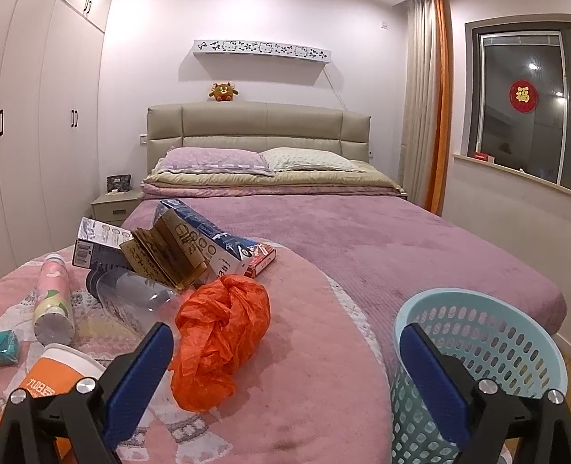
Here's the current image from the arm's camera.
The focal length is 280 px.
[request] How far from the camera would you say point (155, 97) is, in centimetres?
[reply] 202.3
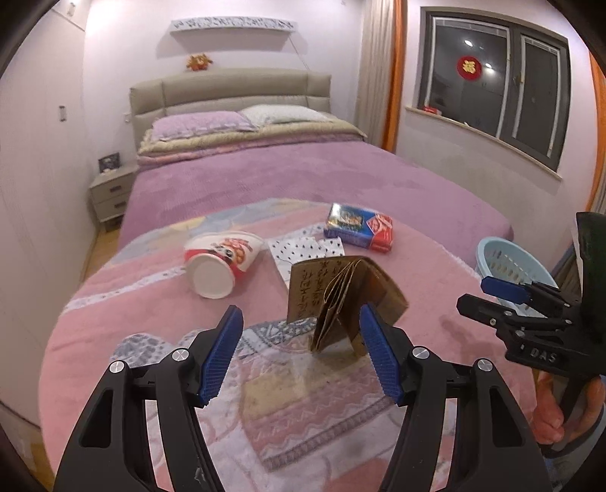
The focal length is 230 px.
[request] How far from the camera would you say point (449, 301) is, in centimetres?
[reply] 23.2
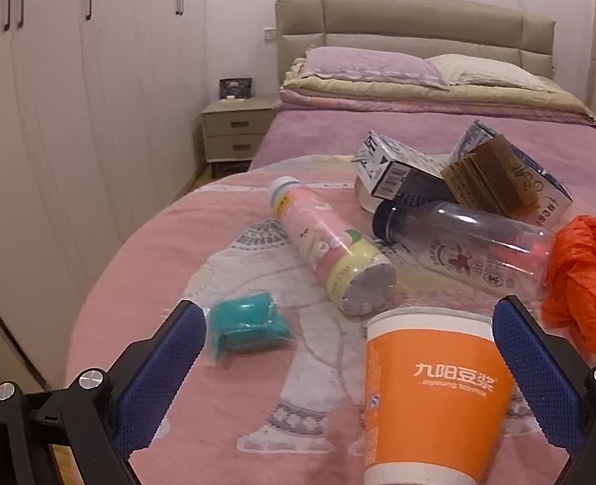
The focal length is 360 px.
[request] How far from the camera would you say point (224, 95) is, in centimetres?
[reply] 231.3
